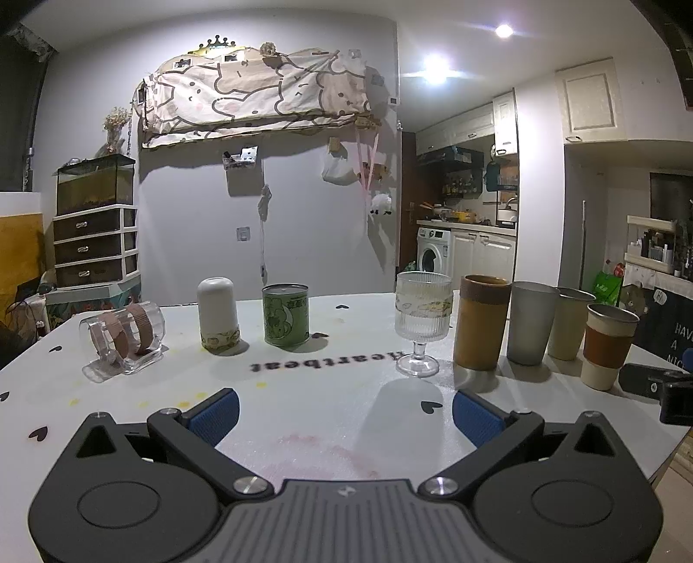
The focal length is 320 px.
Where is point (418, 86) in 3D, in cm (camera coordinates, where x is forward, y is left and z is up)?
(190.5, -54.1, 169.6)

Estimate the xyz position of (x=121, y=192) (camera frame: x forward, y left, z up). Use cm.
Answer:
(92.3, 83.1, 45.9)

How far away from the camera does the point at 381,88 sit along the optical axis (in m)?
1.146

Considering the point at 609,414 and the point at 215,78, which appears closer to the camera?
the point at 609,414

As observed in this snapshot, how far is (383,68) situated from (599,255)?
67.59 inches

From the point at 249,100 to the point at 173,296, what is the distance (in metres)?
0.861

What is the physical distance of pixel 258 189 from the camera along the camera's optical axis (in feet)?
3.896

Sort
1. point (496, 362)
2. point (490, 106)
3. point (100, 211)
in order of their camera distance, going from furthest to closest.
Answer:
point (490, 106) → point (100, 211) → point (496, 362)

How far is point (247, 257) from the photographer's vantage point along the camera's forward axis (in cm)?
125.8

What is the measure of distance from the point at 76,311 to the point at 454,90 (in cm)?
263.6

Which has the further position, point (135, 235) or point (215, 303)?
point (135, 235)

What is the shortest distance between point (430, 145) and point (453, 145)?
41.2cm

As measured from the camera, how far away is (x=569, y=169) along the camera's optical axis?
139.8 centimetres

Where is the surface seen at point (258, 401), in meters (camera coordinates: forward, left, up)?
(0.336, 0.094, -0.093)

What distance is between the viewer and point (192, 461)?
6.7 cm

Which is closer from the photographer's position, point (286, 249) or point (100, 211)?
point (100, 211)

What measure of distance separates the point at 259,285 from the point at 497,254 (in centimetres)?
173.4

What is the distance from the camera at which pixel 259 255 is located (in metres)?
1.268

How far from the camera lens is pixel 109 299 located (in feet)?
2.917

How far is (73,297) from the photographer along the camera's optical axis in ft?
2.767

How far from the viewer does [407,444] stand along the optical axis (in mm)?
271

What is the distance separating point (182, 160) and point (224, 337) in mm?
1007

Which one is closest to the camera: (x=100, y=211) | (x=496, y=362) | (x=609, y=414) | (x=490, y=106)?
(x=609, y=414)
